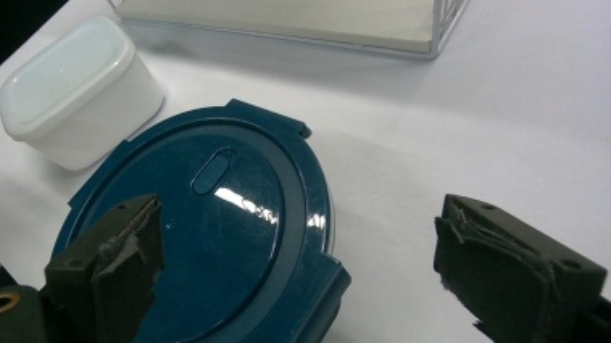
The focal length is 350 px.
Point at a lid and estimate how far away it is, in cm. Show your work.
Pixel: (57, 82)
Edge pixels: (4, 123), (122, 31)
Size in the image = sqrt((122 - 4)^2 + (123 - 31)^2) = 150 px
Actual size: about 12.4 cm
Depth = focal length * actual size / size in the image = 350 * 12.4 / 150 = 28.9 cm
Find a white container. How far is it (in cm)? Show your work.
Pixel: (79, 97)
Edge pixels: (21, 140), (137, 56)
Size in the image = sqrt((137 - 21)^2 + (140 - 56)^2) = 143 px
Actual size: about 11.3 cm
Depth = focal length * actual size / size in the image = 350 * 11.3 / 143 = 27.7 cm
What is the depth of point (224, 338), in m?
0.129
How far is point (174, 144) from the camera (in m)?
0.192
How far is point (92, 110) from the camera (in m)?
0.283
